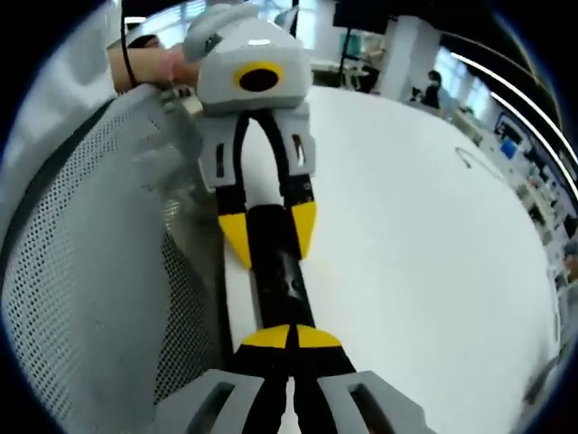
Query: Tell me if the surface at (255, 108) is nearer to the camera than 7 centimeters. Return JSON.
Result: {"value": false}
Query: Need depth of the surface at (341, 239) from the camera. I need it in cm. Return JSON.
Result: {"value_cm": 18.3}
Query: Could you check which is nearer to the camera, the surface at (325, 231) or the surface at (246, 290)? Return JSON.
Result: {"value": "surface at (246, 290)"}
Query: If I drew a straight line from the surface at (218, 353) to the surface at (424, 204), how long would it be? I need it in cm. Return JSON.
Result: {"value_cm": 30.8}
